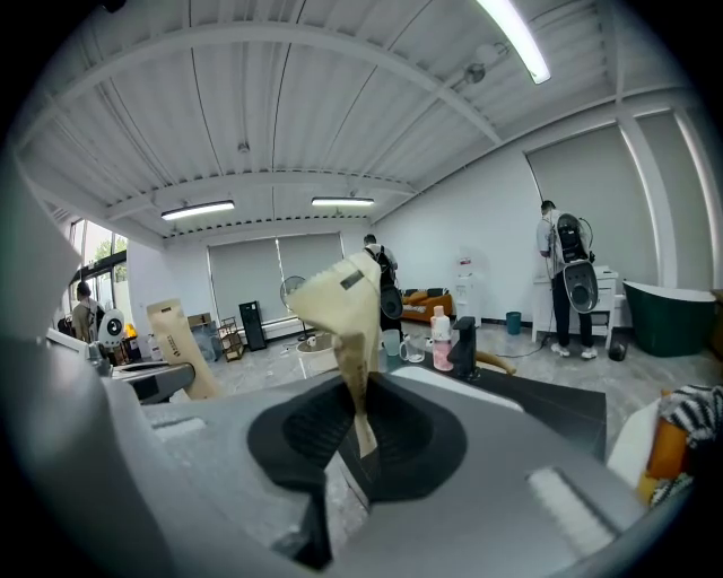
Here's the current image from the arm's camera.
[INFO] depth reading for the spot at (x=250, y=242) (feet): 12.1
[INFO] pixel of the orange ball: No orange ball in this image.
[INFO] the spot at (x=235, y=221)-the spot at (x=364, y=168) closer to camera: spot at (x=364, y=168)
